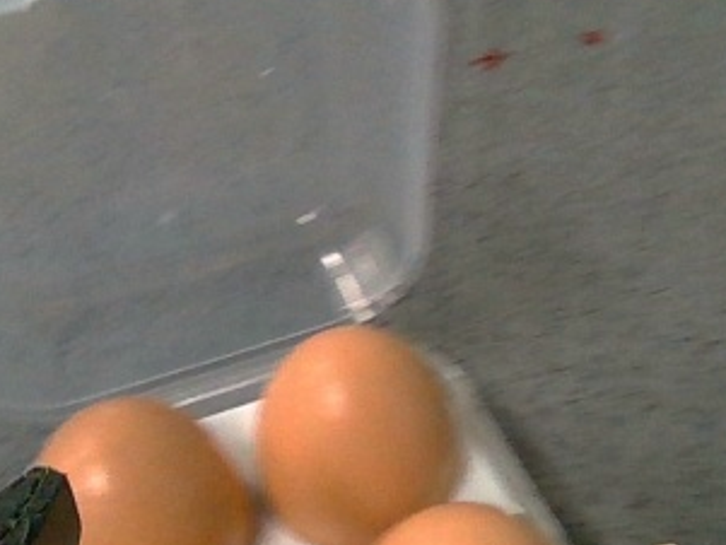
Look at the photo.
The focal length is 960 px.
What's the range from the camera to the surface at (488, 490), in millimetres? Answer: Around 195 millimeters.
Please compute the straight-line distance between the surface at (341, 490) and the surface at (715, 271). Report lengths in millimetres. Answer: Around 161 millimeters.
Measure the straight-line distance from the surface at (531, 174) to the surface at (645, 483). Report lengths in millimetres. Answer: Around 131 millimeters.
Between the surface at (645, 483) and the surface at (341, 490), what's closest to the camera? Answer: The surface at (341, 490).
